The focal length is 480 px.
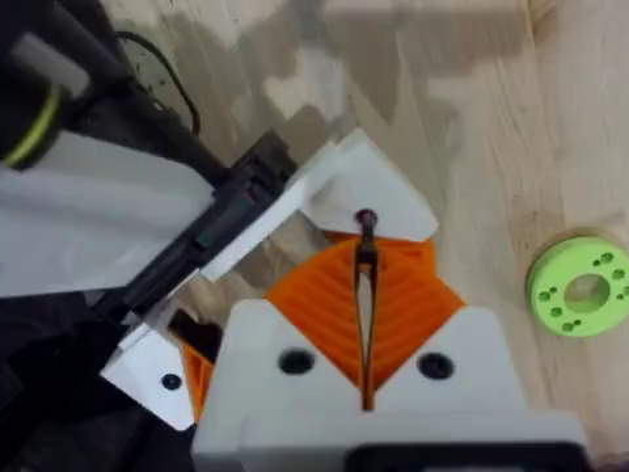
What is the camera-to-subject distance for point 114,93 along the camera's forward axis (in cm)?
19.0

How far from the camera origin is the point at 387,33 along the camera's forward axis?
13.15 inches

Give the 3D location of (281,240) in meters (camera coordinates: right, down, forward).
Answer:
(-0.028, 0.004, 0.407)

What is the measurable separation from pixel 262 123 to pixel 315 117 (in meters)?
0.04

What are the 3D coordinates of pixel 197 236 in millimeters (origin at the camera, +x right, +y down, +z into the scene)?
(-45, 0, 190)

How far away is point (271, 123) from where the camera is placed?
36.8cm

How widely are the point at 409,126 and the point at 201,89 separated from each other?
0.519ft

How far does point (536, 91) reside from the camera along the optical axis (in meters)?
0.34

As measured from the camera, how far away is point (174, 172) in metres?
0.18

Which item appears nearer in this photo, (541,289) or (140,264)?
(140,264)

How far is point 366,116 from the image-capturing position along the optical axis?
35.9 centimetres

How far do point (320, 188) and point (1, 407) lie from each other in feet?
6.20

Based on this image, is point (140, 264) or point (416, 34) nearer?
point (140, 264)

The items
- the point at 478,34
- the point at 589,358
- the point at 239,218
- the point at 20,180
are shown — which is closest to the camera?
the point at 20,180

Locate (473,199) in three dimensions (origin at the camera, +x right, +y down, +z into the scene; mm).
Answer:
(128, -29, 377)

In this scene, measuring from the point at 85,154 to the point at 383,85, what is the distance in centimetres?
25.6

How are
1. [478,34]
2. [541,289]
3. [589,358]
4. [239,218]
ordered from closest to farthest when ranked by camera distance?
[239,218] → [478,34] → [541,289] → [589,358]

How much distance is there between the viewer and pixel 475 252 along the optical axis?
0.40m

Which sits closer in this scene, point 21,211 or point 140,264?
point 21,211

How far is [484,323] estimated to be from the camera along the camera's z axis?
14.9 cm

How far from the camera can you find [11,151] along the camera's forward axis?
9.1cm

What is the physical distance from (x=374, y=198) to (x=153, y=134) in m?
0.09

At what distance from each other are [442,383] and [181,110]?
30.6cm
